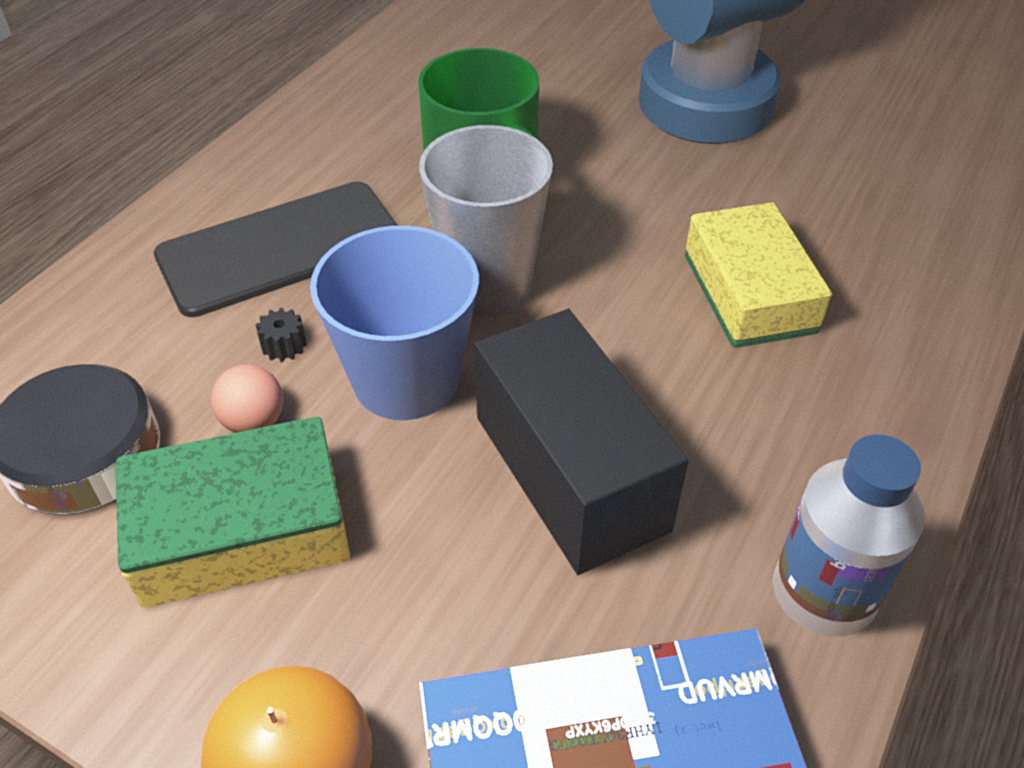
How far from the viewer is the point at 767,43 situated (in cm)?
86.5

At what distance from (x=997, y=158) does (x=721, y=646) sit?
0.49 metres

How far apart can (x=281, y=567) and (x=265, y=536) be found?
30 mm

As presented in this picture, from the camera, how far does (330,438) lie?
58.0 cm

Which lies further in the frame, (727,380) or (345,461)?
(727,380)

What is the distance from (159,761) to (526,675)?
171 mm

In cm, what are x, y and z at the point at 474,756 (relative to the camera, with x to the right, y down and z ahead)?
(-1.6, 16.2, 43.9)

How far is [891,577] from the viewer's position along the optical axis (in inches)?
18.25

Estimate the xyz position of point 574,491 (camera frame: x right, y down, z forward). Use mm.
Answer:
(30, 51, 478)

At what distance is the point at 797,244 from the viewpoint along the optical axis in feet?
2.09

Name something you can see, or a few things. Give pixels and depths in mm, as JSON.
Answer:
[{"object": "ball", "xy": [246, 398], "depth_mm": 554}]

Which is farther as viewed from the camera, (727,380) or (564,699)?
(727,380)

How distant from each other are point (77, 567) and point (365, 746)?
0.663ft

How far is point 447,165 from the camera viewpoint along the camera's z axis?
2.029ft

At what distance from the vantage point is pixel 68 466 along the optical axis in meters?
0.52

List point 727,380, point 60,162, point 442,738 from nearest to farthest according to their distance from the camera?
point 442,738 → point 727,380 → point 60,162

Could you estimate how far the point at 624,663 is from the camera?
0.47 metres

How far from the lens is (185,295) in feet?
2.12
